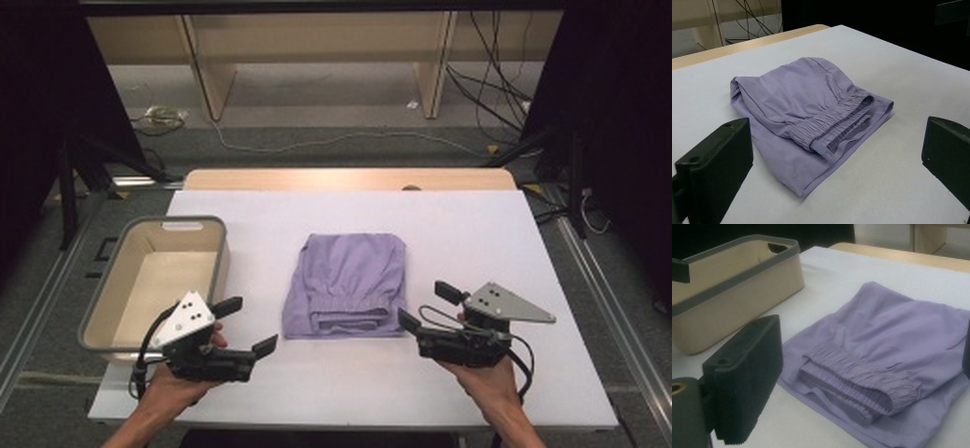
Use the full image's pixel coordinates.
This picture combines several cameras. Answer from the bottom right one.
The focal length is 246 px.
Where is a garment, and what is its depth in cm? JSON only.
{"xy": [888, 346], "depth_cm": 29.8}
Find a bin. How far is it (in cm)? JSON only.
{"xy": [724, 298], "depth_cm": 37.0}
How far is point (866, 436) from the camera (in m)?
0.230
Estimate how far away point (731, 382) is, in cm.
6.2
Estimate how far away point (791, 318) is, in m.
0.416
